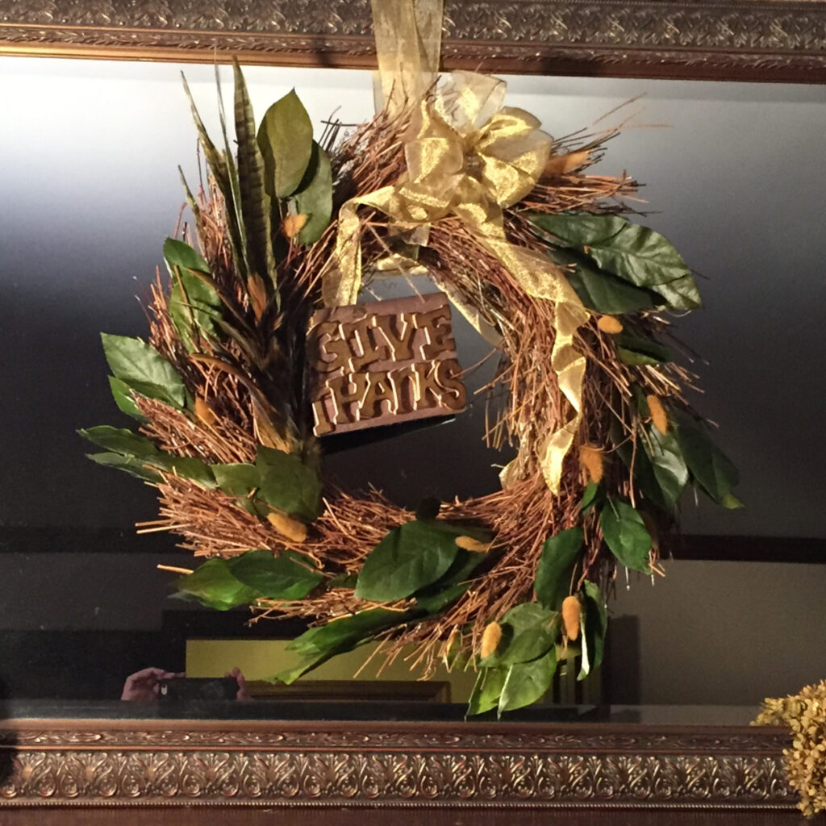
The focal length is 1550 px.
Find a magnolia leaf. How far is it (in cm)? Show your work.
Position in the image: (627, 253)
Opposite edges: (536, 215), (698, 294)
Apparent size = √((698 - 536)² + (294 - 215)²) = 180 px
Actual size ≈ 15.5 cm
Distance from the camera = focal length · actual size / apparent size = 1550 · 15.5 / 180 = 133.5 cm
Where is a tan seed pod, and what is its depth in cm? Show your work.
Position in the image: (565, 162)
Opposite edges: (542, 171), (590, 155)
Apparent size = √((590 - 542)² + (171 - 155)²) = 51 px
Actual size ≈ 4.4 cm
Distance from the camera = focal length · actual size / apparent size = 1550 · 4.4 / 51 = 133.7 cm
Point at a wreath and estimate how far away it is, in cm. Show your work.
Position in the image: (542, 385)
Opposite edges: (190, 98), (601, 652)
Apparent size = √((601 - 190)² + (652 - 98)²) = 690 px
Actual size ≈ 59.2 cm
Distance from the camera = focal length · actual size / apparent size = 1550 · 59.2 / 690 = 133.0 cm
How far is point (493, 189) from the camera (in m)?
1.332
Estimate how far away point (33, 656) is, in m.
1.345
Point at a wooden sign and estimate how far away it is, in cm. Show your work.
Position in the image: (382, 364)
Opposite edges: (311, 385), (455, 344)
Apparent size = √((455 - 311)² + (385 - 344)²) = 150 px
Actual size ≈ 13.0 cm
Distance from the camera = focal length · actual size / apparent size = 1550 · 13.0 / 150 = 134.3 cm
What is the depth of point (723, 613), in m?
1.399
